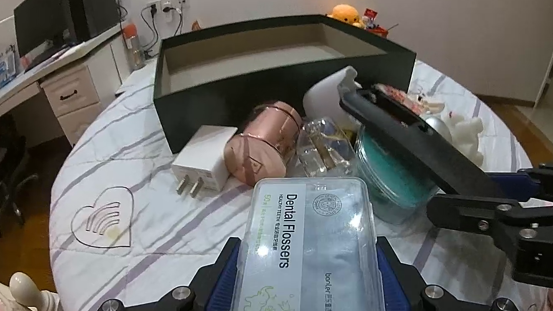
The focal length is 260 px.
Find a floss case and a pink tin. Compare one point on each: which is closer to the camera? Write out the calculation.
Floss case: pixel (309, 268), depth ≈ 9.6 cm
Pink tin: pixel (265, 147), depth ≈ 16.0 cm
Depths: 9.6 < 16.0
Closer: floss case
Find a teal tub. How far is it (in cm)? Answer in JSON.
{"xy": [395, 180], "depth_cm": 15.2}
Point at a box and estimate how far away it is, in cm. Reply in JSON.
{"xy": [269, 89], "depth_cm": 21.3}
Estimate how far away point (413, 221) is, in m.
0.16
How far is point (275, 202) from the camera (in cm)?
12.1
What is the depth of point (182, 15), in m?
1.08
